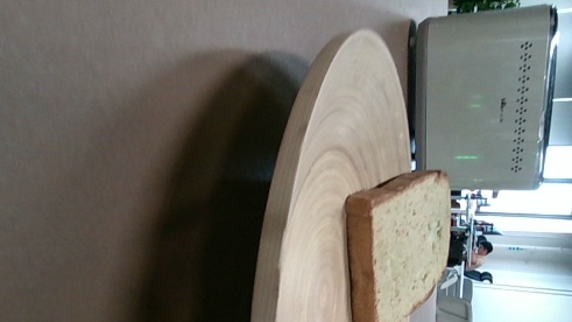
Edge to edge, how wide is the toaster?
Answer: Probably around 6.8 inches.
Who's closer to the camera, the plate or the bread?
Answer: It's the plate.
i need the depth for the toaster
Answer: Roughly 23.5 inches.
